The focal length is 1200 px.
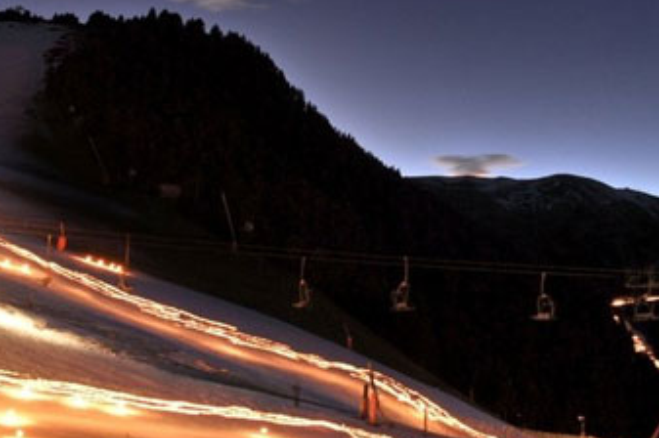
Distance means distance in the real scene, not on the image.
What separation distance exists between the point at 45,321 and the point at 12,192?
20151 millimetres

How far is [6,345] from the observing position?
2150 cm

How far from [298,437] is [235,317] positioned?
16.3m

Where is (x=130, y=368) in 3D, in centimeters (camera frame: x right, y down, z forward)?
(-375, 281, 2261)

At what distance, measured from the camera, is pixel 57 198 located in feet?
153

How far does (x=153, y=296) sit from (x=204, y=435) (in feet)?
53.5

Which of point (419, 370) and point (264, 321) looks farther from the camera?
point (419, 370)

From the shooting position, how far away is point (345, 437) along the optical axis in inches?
853

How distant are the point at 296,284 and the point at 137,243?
882 centimetres

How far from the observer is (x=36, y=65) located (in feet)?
235

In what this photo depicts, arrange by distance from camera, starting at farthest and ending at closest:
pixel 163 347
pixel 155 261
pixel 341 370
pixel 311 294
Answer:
pixel 311 294
pixel 155 261
pixel 341 370
pixel 163 347

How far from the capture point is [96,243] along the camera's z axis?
40954 mm

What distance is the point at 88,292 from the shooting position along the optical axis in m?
30.5

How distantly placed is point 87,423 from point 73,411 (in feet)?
2.89

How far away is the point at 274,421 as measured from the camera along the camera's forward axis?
21.5 metres

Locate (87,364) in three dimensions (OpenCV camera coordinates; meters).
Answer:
(-4.45, 2.67, 22.04)

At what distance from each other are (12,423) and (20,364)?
16.3ft

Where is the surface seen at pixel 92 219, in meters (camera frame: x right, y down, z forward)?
(-8.94, 0.04, 45.07)

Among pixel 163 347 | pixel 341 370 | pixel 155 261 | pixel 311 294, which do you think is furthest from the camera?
pixel 311 294

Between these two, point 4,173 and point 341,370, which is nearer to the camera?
point 341,370

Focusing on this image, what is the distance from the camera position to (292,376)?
96.9 feet

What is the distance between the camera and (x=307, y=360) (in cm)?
3275
